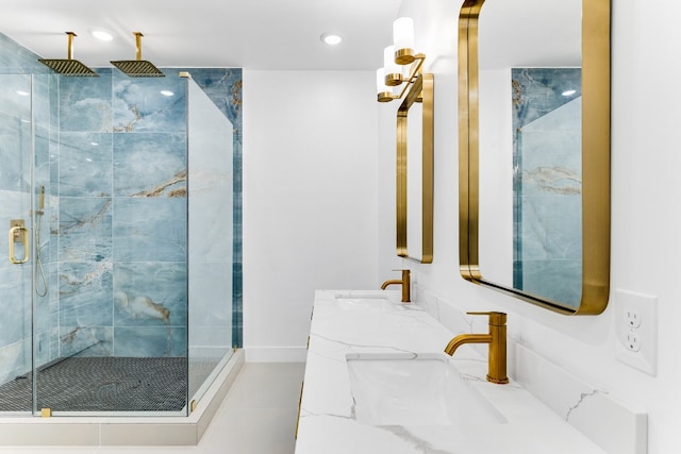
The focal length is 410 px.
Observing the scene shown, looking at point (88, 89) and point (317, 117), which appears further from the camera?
point (317, 117)

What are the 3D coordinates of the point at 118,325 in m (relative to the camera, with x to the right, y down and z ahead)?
(-1.61, 0.72, 2.99)

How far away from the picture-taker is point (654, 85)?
0.59 meters

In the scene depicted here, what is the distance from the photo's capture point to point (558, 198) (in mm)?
819

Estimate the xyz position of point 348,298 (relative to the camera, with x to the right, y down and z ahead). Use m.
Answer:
(0.04, 0.39, 2.29)

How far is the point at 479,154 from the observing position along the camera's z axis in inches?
48.5

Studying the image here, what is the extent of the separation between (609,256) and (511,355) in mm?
432

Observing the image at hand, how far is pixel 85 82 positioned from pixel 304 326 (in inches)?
99.0

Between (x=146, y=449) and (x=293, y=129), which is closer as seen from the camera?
(x=146, y=449)

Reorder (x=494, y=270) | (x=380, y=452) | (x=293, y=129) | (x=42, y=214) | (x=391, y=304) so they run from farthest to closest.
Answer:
1. (x=293, y=129)
2. (x=42, y=214)
3. (x=391, y=304)
4. (x=494, y=270)
5. (x=380, y=452)

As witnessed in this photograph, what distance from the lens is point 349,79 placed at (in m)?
3.55

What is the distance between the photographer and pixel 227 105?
3.48 meters

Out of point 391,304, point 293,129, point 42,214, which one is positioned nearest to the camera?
point 391,304

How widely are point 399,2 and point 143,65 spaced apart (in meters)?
1.82

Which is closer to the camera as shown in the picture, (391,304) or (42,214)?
(391,304)

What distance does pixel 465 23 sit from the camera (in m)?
1.30

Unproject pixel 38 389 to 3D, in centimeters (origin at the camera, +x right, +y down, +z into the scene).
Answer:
(-168, 91, 230)

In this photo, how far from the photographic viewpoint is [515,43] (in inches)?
40.5

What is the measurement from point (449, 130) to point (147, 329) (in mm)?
2541

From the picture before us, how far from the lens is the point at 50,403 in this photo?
7.39ft

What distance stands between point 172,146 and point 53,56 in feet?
4.21

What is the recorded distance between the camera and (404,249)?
7.92ft

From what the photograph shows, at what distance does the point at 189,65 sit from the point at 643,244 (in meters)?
3.58
